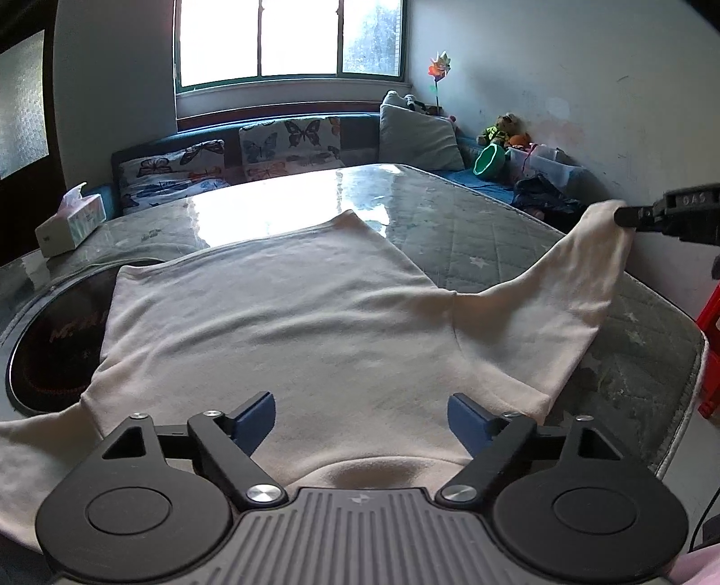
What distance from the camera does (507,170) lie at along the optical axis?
177.4 centimetres

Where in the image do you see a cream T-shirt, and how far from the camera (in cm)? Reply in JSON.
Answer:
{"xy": [279, 315], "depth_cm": 24.5}

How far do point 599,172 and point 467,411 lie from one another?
2.079 meters

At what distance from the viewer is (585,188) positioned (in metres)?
1.564

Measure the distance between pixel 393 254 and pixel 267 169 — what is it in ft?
5.442

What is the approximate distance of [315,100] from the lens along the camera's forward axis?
7.588ft

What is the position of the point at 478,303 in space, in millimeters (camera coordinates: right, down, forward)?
(88, -9, 245)

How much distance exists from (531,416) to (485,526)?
0.131m

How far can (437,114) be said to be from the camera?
2344 millimetres

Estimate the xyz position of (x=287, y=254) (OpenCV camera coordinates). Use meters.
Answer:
(-0.075, -0.060, 0.322)

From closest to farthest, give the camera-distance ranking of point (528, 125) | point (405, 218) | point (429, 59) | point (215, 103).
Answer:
point (405, 218) → point (528, 125) → point (215, 103) → point (429, 59)

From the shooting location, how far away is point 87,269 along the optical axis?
320mm

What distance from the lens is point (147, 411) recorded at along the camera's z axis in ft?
0.537

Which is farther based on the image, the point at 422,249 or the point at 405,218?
the point at 405,218

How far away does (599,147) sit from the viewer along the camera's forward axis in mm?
1375

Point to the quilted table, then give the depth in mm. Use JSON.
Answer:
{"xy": [473, 225], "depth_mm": 416}

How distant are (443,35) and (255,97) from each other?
1.653m

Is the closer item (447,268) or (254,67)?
(447,268)

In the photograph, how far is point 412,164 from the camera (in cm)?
201.2

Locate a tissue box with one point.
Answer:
[69, 220]

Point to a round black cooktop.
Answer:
(53, 343)
